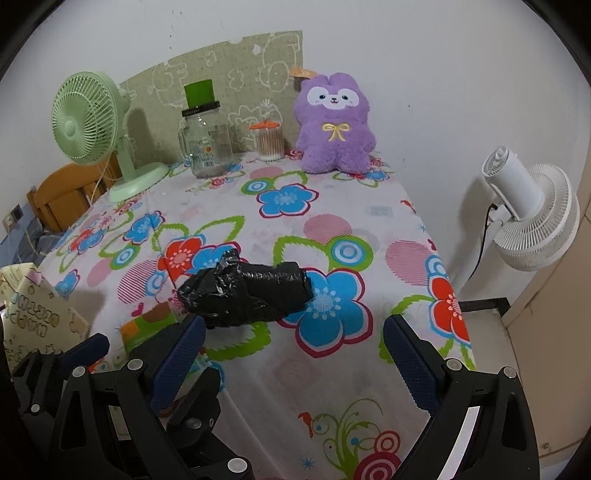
**I need the width of the crumpled black plastic bag. [cm]**
Around 5.0 centimeters.

**Which is nearer to the camera, would you say: the table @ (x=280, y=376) or the purple plush rabbit?**
The table.

**Tell me how far into the scene the crumpled black plastic bag sits, measured from the camera. [cm]**
Around 15.6 centimeters.

**how far apart the table and the crumpled black plastic bag @ (x=243, y=295)
[cm]**
Around 6.2 centimeters.

